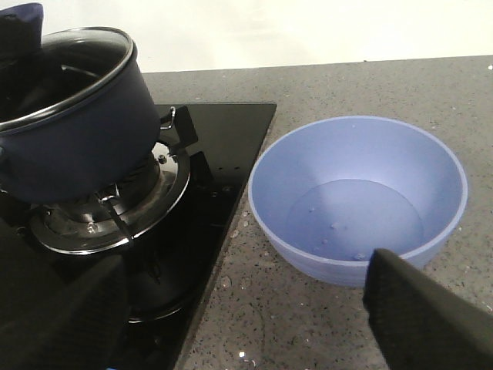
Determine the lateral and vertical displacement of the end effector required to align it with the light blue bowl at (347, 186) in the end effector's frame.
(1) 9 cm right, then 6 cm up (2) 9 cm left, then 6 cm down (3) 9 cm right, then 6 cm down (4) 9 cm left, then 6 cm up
3
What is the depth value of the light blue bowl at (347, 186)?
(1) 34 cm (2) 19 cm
1
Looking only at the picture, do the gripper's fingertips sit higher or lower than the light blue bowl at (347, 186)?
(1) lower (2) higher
1
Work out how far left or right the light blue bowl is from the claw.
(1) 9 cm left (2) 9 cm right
2
